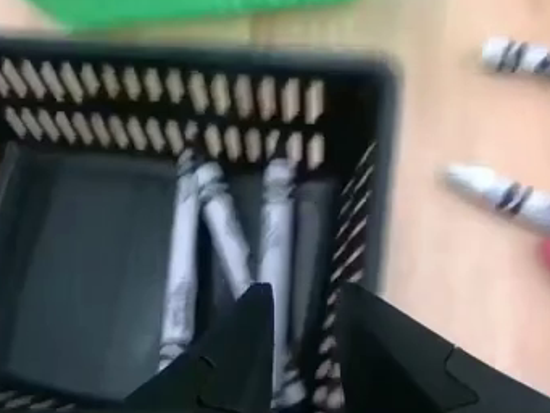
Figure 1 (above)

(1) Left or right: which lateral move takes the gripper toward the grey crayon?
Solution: left
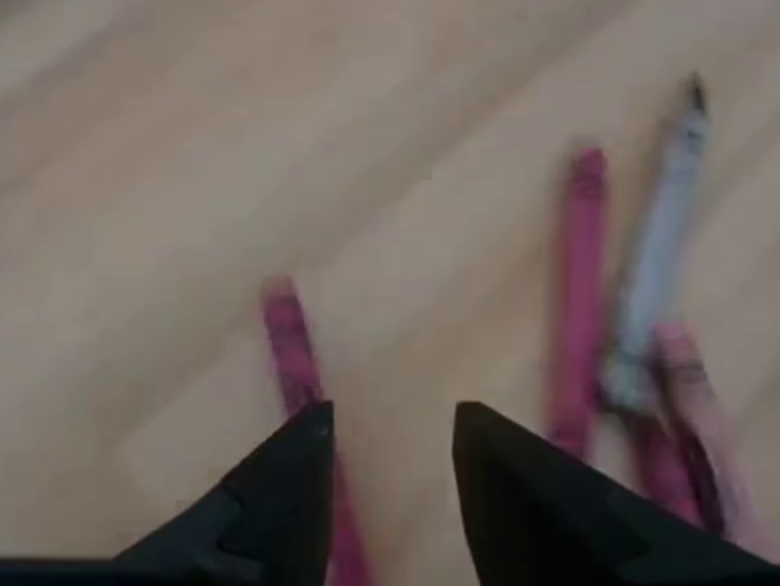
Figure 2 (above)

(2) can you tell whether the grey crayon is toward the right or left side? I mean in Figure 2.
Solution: right
